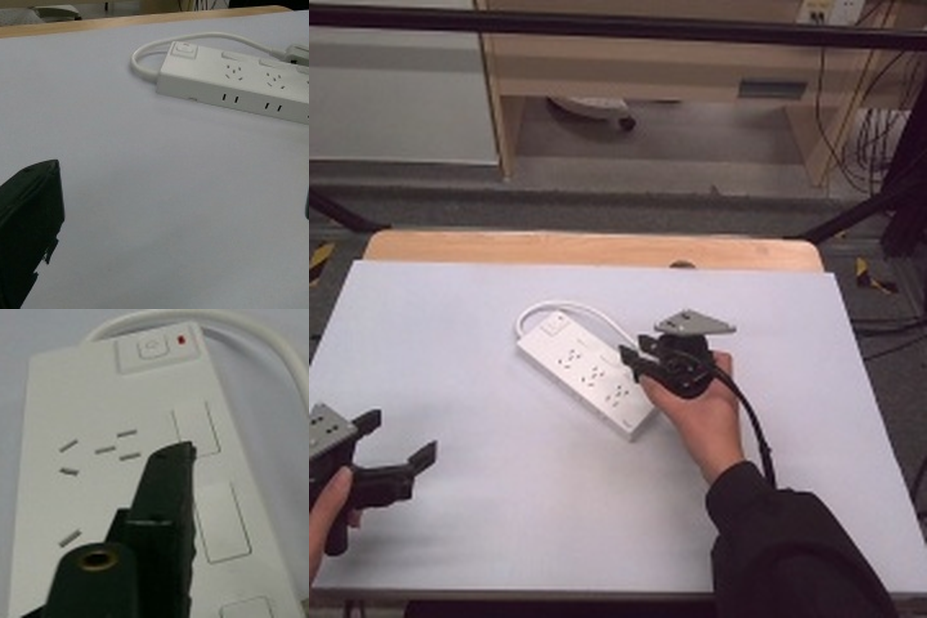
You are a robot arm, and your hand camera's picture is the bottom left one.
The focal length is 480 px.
dist the strip at x=82, y=473 to point x=221, y=325? [inches] Roughly is fine. Digits only. 5
dist point x=166, y=318 to point x=221, y=429? [inches] Roughly is fine. Digits only. 5
dist point x=100, y=464 to point x=62, y=583? [inches] Roughly is fine. Digits only. 5
dist point x=140, y=318 to point x=177, y=425? [inches] Roughly is fine. Digits only. 4
